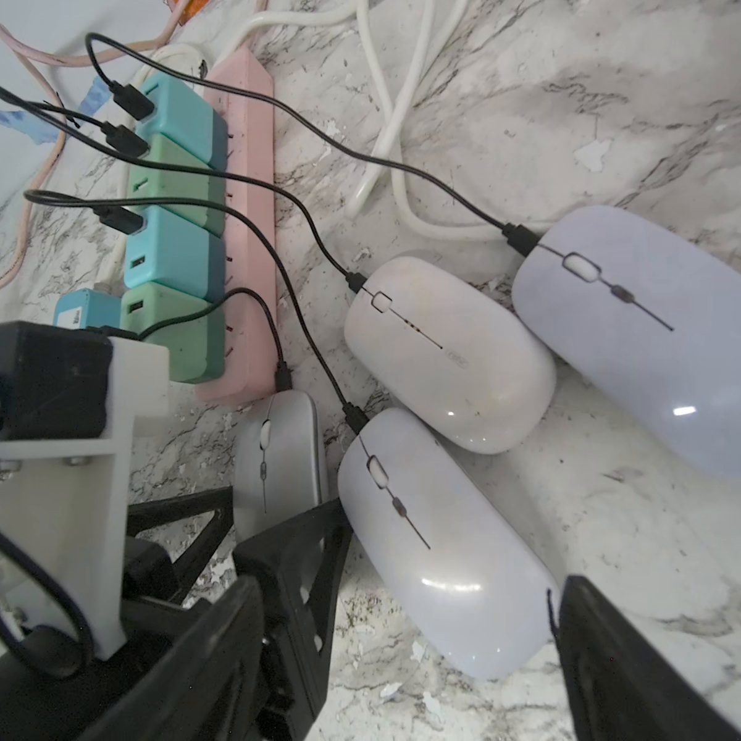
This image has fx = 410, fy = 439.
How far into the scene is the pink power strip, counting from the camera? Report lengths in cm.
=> Along the camera's viewing axis, the pink power strip is 25.5 cm out.
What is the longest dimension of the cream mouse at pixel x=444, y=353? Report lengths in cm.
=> The true length of the cream mouse at pixel x=444, y=353, not its pixel size, is 10.5 cm.
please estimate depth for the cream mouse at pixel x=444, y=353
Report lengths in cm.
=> The cream mouse at pixel x=444, y=353 has a depth from the camera of 17.4 cm.
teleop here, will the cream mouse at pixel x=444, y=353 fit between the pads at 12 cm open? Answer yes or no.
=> Yes.
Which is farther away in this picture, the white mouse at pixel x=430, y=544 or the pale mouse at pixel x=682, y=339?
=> Of the pair the white mouse at pixel x=430, y=544 and the pale mouse at pixel x=682, y=339, the one farther out is the white mouse.
